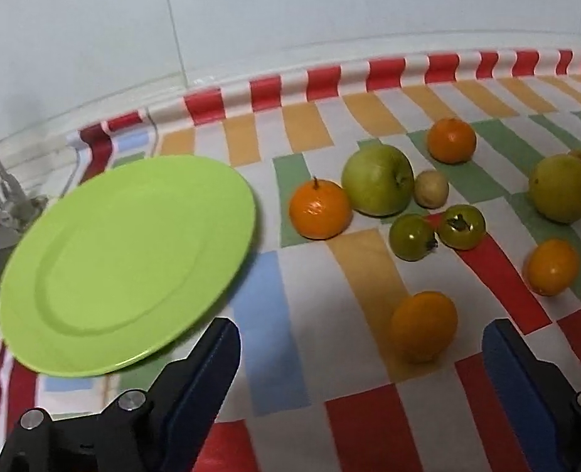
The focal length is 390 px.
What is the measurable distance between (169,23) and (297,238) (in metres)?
0.285

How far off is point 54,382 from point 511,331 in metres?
0.246

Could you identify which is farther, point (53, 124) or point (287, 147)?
point (53, 124)

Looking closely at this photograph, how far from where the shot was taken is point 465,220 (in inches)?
8.43

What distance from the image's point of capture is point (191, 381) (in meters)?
0.086

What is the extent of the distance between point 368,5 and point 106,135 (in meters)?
0.334

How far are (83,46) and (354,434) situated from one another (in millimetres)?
445

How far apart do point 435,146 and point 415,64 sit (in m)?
0.172

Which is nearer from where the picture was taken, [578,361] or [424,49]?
[578,361]

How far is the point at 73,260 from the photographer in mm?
273

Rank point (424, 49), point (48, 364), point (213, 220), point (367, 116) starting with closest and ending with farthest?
1. point (48, 364)
2. point (213, 220)
3. point (367, 116)
4. point (424, 49)

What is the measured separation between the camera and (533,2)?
37.3 cm

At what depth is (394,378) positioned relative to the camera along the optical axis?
175 mm

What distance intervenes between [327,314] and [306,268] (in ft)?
0.124

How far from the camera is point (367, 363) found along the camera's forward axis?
0.185 metres

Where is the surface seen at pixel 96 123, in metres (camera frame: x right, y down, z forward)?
(-0.230, -0.124, 0.394)

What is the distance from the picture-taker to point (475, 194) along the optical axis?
0.864 feet

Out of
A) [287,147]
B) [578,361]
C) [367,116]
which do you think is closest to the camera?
[578,361]

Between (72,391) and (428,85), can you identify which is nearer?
(72,391)

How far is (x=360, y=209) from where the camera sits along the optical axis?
0.255m

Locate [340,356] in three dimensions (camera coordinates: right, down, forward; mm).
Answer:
(24, 62, 190)

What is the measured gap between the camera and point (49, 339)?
207 millimetres

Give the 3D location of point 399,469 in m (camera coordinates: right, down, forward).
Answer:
(0.043, 0.104, 0.143)
